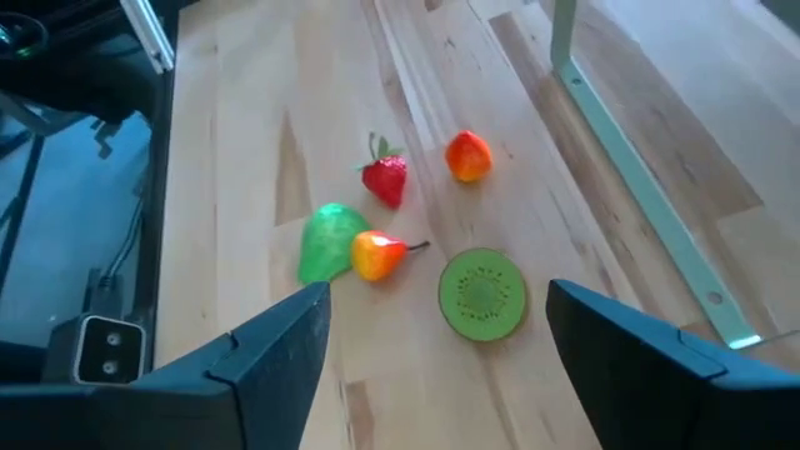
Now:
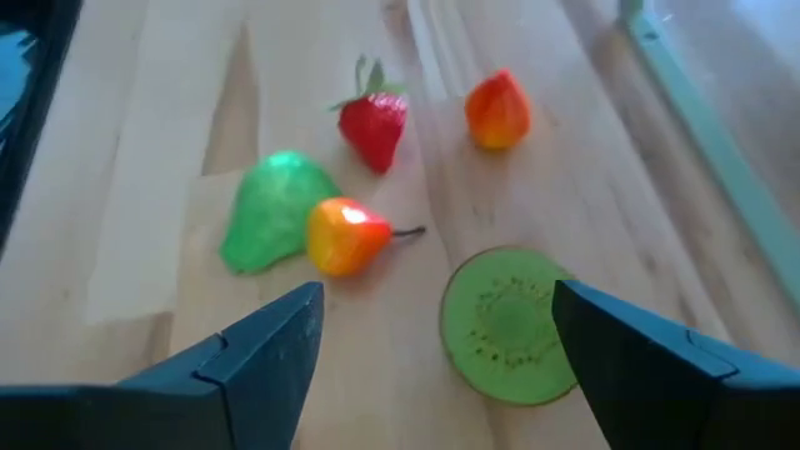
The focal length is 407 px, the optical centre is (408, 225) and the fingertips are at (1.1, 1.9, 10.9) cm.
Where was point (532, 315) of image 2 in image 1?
[491, 288]
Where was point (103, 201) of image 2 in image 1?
[213, 252]
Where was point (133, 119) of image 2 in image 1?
[222, 192]
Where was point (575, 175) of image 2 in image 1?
[527, 192]
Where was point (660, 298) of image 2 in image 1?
[588, 270]
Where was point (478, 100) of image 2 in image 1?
[453, 152]
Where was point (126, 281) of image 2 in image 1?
[239, 302]
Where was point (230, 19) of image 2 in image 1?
[275, 111]
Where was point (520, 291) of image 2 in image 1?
[483, 275]
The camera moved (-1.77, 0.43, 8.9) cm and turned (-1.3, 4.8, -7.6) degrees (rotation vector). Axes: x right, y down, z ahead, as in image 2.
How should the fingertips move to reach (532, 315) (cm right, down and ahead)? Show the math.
In image 1: (491, 288)
Lens distortion: small
Without the rotation = (491, 288) rotated by (1.3, -4.8, 7.6) degrees = (448, 286)
Shift in x = 448 - 532 = -84 px
Pixels from centre = 448 - 408 = 40 px
Depth = (focal length * move right - pixels from centre * move ahead) / shift = (407 * (-1.77) - 40 * 8.9) / (-84) = (-720.39 - 356) / (-84) = -1076.39 / (-84) = 12.8 cm
Right of the camera = (x - centre x) * depth / focal length = (532 - 408) * 12.8 / 407 = 3.9 cm
Down from the camera = (y - centre y) * depth / focal length = (315 - 225) * 12.8 / 407 = 2.8 cm
From the fingertips = (right, down, depth) - fingertips = (3.9, 2.8, 12.8) - (1.1, 1.9, 10.9) = (2.8, 0.9, 1.9) cm
Is that point where the fingertips would close? no
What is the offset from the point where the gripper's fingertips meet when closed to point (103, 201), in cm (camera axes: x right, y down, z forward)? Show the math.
In image 1: (213, 252)
Lens distortion: small
Without the rotation = (213, 252) rotated by (1.3, -4.8, 7.6) degrees = (168, 214)
Shift in x = 168 - 103 = 65 px
Pixels from centre = 168 - 408 = -240 px
Depth = (focal length * move right - pixels from centre * move ahead) / shift = (407 * (-1.77) - (-240) * 8.9) / 65 = (-720.39 - (-2136)) / 65 = 1415.61 / 65 = 21.8 cm
Right of the camera: about -16.6 cm
Down from the camera: about -1.3 cm
From the fingertips = (right, down, depth) - fingertips = (-16.6, -1.3, 21.8) - (1.1, 1.9, 10.9) = (-17.7, -3.2, 10.9) cm
Is that point where the fingertips would close? no
